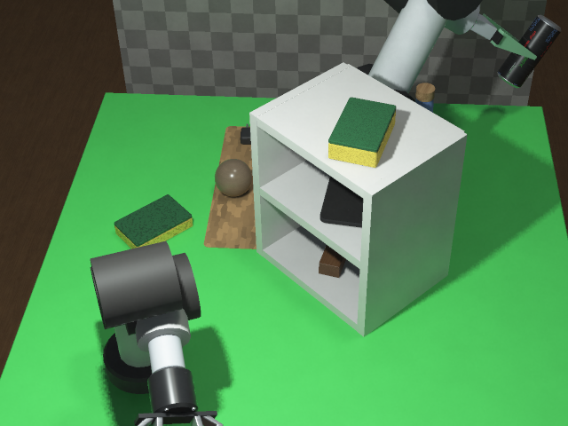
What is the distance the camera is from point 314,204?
1.482m

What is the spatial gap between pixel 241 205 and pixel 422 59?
400 millimetres

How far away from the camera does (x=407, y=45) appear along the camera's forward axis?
5.356 ft

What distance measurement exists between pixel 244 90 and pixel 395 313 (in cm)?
82.8

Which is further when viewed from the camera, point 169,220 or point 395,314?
point 169,220

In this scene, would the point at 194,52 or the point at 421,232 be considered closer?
the point at 421,232

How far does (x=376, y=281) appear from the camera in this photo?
1.420 metres

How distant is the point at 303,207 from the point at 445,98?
780mm

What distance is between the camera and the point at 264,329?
1.497m

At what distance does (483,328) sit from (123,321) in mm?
591

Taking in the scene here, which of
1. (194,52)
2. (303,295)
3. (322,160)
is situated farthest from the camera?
(194,52)

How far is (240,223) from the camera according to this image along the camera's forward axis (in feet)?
5.497

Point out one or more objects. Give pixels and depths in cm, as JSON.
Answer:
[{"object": "sponge", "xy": [153, 223], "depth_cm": 164.2}]

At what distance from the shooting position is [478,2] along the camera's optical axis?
1607mm

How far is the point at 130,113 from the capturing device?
191.8 cm

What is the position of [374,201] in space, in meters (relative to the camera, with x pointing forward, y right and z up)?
(1.300, 0.121, 0.015)

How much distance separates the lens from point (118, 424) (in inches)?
54.02

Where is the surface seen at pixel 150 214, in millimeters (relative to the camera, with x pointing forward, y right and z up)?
(1658, -228, -2)
